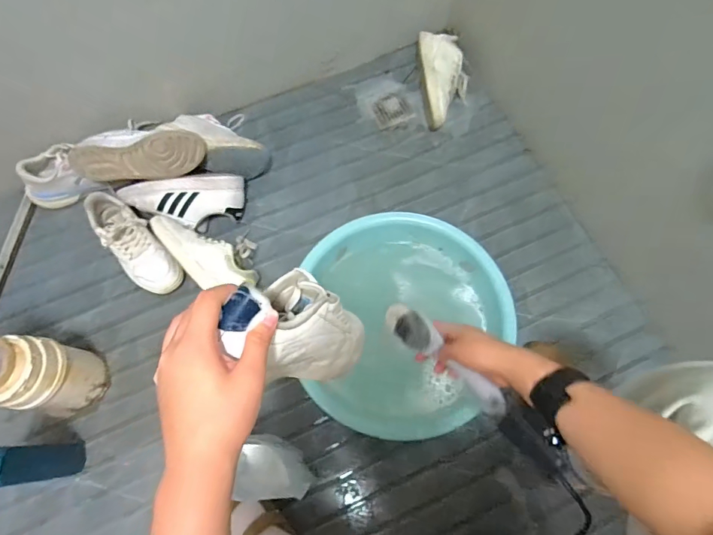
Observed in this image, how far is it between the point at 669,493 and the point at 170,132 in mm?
898

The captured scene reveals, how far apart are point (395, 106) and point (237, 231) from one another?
18.52 inches

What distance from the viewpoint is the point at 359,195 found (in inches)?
37.11

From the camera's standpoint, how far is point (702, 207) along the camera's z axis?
0.658 m

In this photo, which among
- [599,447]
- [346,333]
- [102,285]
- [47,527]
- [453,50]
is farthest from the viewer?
[453,50]

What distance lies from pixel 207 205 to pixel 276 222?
0.474 ft

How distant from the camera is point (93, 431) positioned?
79.2cm

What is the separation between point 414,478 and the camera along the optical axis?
76.0cm

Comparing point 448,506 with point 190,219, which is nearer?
point 448,506

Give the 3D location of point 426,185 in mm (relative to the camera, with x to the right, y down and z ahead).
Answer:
(153, -179, 933)

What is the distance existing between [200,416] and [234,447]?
33mm

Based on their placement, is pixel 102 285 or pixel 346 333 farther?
pixel 102 285

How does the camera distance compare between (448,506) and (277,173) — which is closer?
(448,506)

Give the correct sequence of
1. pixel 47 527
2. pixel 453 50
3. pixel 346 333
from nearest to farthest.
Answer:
pixel 346 333 < pixel 47 527 < pixel 453 50

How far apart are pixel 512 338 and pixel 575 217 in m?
0.357

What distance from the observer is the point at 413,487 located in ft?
2.478

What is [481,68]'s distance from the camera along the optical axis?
3.309 ft

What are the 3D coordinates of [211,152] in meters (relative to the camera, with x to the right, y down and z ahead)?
(-0.300, -0.239, 0.890)

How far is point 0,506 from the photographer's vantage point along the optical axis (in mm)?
721

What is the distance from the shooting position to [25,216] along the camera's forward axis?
908mm

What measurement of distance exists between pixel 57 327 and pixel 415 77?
942mm

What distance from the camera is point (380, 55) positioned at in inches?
41.69

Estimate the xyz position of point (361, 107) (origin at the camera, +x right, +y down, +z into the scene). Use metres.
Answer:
(0.012, -0.377, 1.013)
